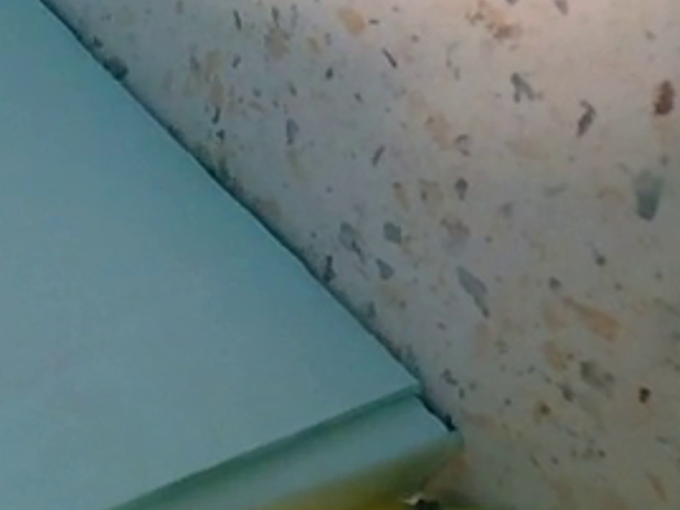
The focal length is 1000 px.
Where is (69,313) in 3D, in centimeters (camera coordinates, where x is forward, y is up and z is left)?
(8.4, -0.5, 2.2)

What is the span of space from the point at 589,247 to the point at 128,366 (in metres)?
0.038

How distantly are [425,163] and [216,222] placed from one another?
1.03 inches

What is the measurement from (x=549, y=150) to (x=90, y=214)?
44 mm

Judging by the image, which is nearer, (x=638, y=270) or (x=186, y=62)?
(x=638, y=270)

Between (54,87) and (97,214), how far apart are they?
0.022 meters

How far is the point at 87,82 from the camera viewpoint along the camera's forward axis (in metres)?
0.113

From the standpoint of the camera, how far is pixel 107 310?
8.5 centimetres

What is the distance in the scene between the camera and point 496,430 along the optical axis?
86mm

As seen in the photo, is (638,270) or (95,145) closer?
(638,270)

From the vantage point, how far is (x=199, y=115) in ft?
0.352

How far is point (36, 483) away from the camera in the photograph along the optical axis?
0.232ft

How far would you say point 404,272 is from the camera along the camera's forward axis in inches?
3.52

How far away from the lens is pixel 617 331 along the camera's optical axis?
74mm

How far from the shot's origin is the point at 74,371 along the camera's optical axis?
0.079m

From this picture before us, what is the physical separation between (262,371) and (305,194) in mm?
20

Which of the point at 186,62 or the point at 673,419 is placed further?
the point at 186,62

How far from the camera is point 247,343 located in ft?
0.288

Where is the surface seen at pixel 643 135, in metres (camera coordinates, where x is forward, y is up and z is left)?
(0.067, 0.008, -0.021)

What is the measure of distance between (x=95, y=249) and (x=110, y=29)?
3.6 centimetres

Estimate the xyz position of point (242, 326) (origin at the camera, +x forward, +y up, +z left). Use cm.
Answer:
(8.9, -0.6, 0.9)
